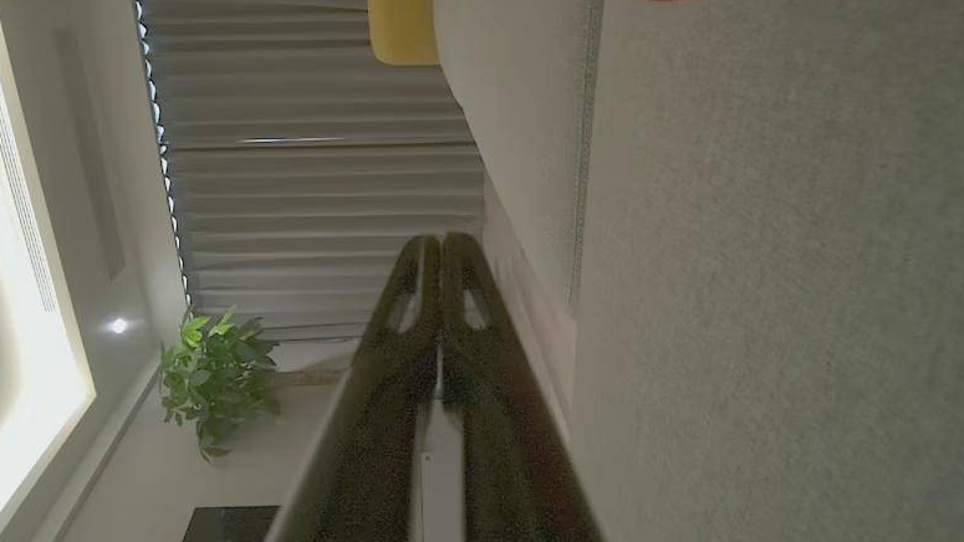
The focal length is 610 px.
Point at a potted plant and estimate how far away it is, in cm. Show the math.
Location: (215, 374)
Opposite edges: (162, 391), (271, 378)
Span in pixels = √((271 - 162)² + (391 - 378)²) = 110 px
Real span ≈ 58.9 cm
Depth = focal length · real span / span in pixels = 610 · 58.9 / 110 = 326.6 cm
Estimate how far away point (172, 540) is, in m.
2.804
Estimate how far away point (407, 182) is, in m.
3.931
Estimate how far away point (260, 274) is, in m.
4.123
